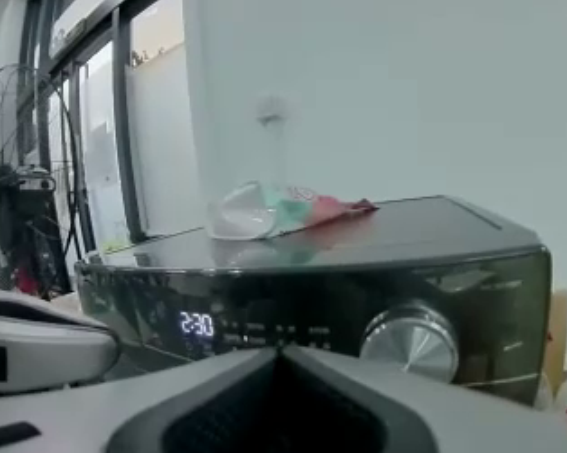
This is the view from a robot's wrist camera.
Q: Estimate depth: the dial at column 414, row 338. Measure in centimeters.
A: Its depth is about 15.0cm.
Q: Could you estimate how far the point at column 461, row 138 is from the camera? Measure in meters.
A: I'd estimate 0.738m.
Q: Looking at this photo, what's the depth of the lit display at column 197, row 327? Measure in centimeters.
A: 23.5cm, roughly.
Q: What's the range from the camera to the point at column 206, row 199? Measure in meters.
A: It's roughly 1.138m from the lens.
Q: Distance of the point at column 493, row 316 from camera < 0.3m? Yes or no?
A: Yes.
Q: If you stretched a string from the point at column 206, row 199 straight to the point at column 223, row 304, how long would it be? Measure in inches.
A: They're about 38.4in apart.
